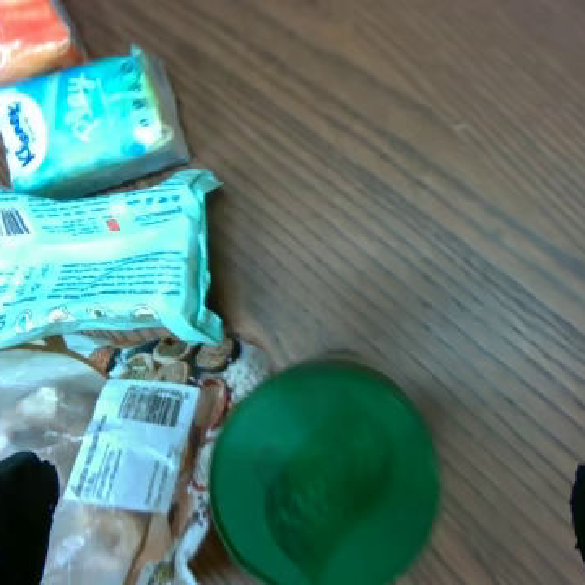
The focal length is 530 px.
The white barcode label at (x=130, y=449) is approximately 3.7 centimetres in width.
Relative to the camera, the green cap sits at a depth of 14.7 centimetres.
